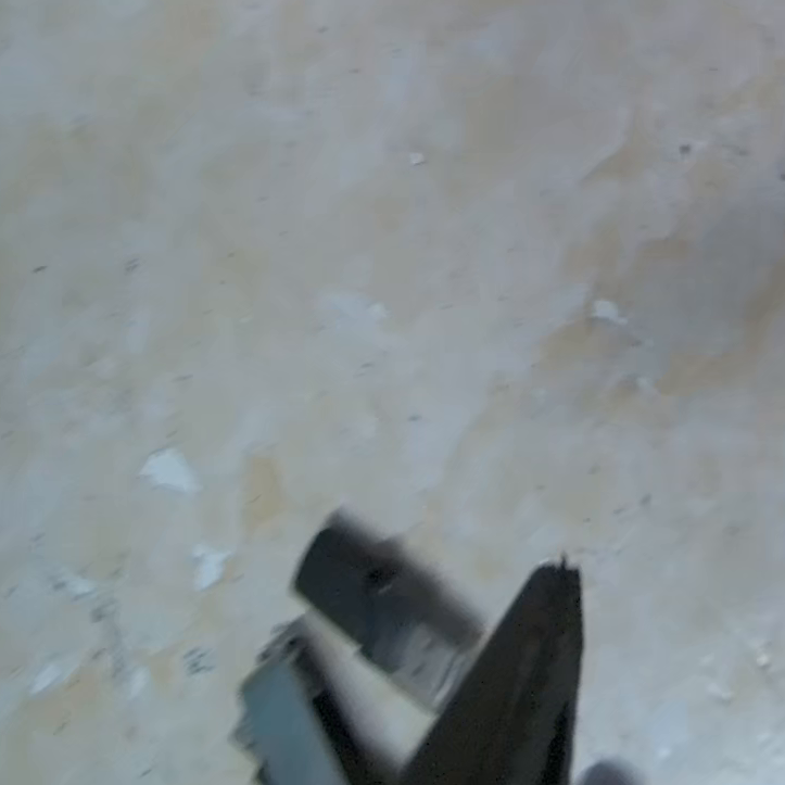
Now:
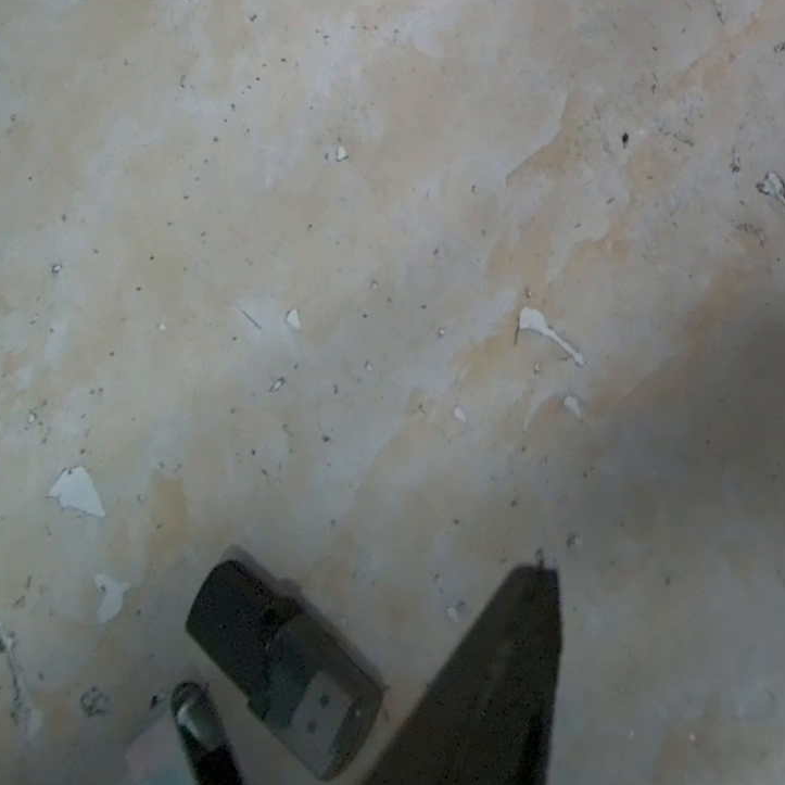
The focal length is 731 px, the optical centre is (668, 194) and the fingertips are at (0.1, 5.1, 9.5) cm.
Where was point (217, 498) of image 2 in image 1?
[310, 473]
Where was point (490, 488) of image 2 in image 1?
[571, 457]
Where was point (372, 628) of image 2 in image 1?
[466, 582]
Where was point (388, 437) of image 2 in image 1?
[473, 414]
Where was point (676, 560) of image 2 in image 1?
[741, 514]
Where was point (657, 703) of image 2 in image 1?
[727, 634]
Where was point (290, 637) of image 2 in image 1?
[391, 594]
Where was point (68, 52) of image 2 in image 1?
[132, 58]
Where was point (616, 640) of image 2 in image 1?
[688, 584]
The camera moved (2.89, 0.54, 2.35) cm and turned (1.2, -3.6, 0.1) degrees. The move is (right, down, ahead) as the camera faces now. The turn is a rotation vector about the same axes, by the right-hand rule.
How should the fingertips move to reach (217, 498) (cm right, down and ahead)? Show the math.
Same point in image 1: (310, 473)
Lens distortion: small
With the camera's turn undone = (310, 473) rotated by (-1.2, 3.6, -0.1) degrees = (363, 483)
Disparity in x = 363 - 217 = 146 px
Pixels from centre = 363 - 668 = -305 px
Depth = (focal length * move right - pixels from centre * move ahead) / disparity = (731 * 2.89 - (-305) * 2.35) / 146 = (2112.59 - (-716.75)) / 146 = 2829.34 / 146 = 19.4 cm
Right of the camera ≈ -12.0 cm
Down from the camera ≈ 7.6 cm
Offset = (right, down, depth) - fingertips = (-12.0, 7.6, 19.4) - (0.1, 5.1, 9.5) = (-12.1, 2.5, 9.9) cm
Between the fingers? no
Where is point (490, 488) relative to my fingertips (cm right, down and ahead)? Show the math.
Same point in image 1: (571, 457)
Lens distortion: small
With the camera's turn undone = (571, 457) rotated by (-1.2, 3.6, -0.1) degrees = (617, 473)
Disparity in x = 617 - 490 = 127 px
Pixels from centre = 617 - 668 = -51 px
Depth = (focal length * move right - pixels from centre * move ahead) / disparity = (731 * 2.89 - (-51) * 2.35) / 127 = (2112.59 - (-119.85)) / 127 = 2232.44 / 127 = 17.6 cm
Right of the camera ≈ -4.3 cm
Down from the camera ≈ 6.6 cm
Offset = (right, down, depth) - fingertips = (-4.3, 6.6, 17.6) - (0.1, 5.1, 9.5) = (-4.4, 1.5, 8.1) cm
Between the fingers? no
